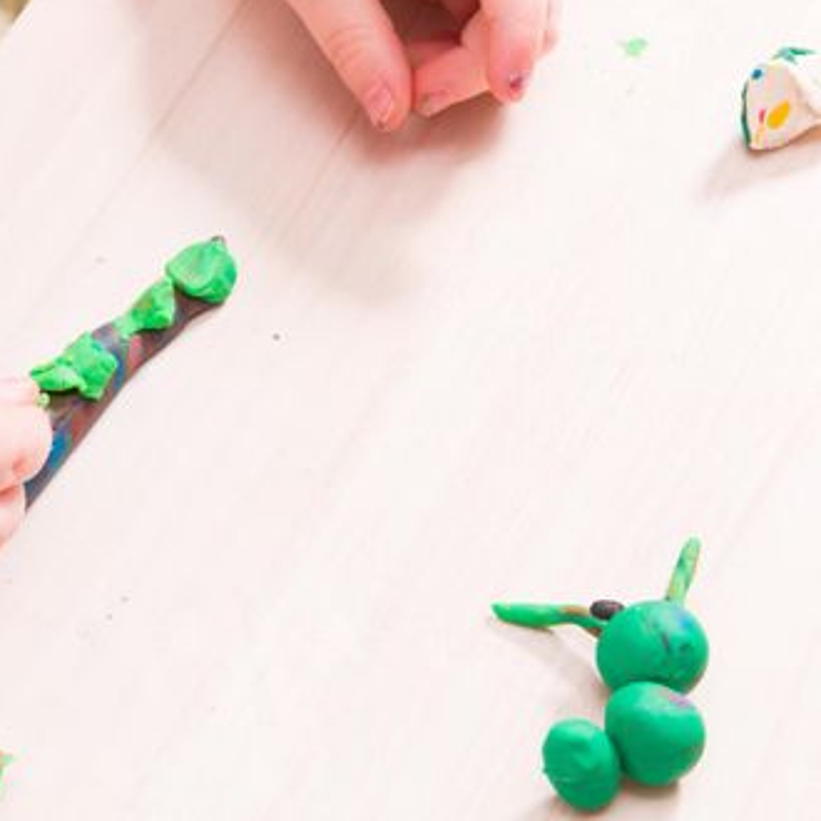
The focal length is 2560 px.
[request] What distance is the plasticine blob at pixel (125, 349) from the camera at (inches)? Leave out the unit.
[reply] 21.2
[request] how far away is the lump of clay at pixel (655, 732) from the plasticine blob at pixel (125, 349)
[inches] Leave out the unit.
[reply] 5.4
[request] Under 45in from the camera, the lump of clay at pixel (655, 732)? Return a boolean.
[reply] true
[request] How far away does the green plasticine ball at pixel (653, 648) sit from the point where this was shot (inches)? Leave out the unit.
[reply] 19.2
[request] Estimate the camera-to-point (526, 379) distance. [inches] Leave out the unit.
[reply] 21.1
